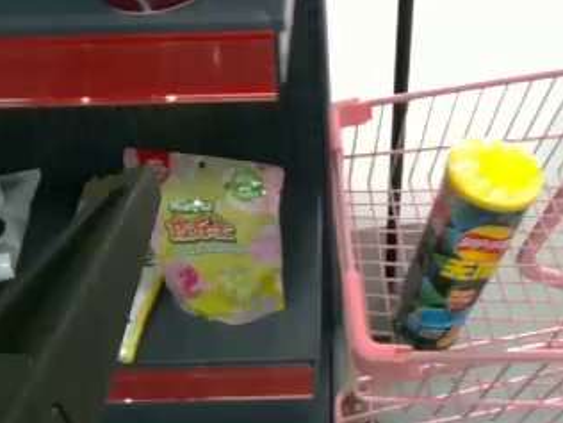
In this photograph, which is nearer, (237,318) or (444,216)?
(444,216)

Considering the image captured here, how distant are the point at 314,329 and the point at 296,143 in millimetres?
252

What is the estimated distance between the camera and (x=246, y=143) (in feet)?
2.59

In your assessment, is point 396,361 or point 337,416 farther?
point 337,416

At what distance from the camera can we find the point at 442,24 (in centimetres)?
208.5

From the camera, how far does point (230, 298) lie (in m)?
0.66

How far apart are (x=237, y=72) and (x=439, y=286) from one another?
0.24m

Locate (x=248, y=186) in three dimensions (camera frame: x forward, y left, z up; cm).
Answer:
(58.3, 3.3, 2.5)

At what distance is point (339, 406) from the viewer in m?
0.99

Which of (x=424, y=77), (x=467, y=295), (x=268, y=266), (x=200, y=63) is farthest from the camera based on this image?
(x=424, y=77)

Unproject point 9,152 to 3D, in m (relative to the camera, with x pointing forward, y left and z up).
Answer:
(0.829, 0.366, 0.080)

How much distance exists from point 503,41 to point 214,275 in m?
1.73

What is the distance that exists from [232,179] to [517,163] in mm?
279

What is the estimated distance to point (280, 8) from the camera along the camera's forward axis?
35.2 cm

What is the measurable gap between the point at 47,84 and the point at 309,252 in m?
0.43

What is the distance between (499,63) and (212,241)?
5.341 feet

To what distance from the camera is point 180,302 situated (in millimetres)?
691

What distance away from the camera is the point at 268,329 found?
0.67 m

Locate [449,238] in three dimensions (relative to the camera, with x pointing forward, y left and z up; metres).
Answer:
(0.435, -0.125, -0.020)

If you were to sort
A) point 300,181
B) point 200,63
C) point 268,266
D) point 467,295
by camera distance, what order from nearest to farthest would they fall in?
point 200,63 < point 467,295 < point 268,266 < point 300,181

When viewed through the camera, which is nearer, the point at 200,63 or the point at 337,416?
the point at 200,63

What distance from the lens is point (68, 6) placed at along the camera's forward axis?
37.3 cm

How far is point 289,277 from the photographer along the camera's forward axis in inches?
28.19
